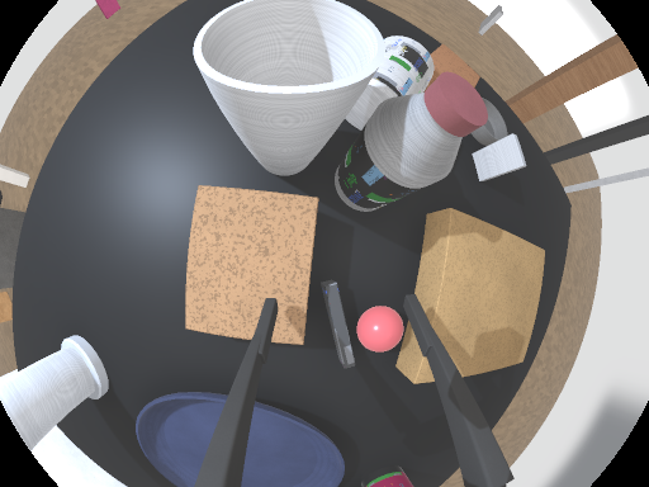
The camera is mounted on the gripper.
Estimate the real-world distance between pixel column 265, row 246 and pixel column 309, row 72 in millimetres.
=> 133 mm
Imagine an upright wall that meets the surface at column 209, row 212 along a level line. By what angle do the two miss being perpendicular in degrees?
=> 0 degrees
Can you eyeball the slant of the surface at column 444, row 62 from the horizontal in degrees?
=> 0 degrees
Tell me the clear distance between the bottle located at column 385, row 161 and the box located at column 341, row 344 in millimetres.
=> 70 mm
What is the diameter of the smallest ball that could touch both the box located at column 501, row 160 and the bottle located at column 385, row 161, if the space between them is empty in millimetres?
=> 143 mm
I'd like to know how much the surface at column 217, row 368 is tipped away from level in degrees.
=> 0 degrees
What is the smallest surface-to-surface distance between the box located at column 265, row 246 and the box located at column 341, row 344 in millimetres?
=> 15 mm
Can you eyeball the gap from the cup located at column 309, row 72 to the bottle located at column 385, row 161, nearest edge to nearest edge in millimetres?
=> 12 mm
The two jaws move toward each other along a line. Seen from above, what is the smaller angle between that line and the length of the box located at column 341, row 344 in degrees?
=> 78 degrees
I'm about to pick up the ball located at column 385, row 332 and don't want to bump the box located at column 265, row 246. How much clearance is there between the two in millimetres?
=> 49 mm
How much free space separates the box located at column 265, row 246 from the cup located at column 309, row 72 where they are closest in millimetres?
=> 20 mm
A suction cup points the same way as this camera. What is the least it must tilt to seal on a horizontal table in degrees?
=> 10 degrees
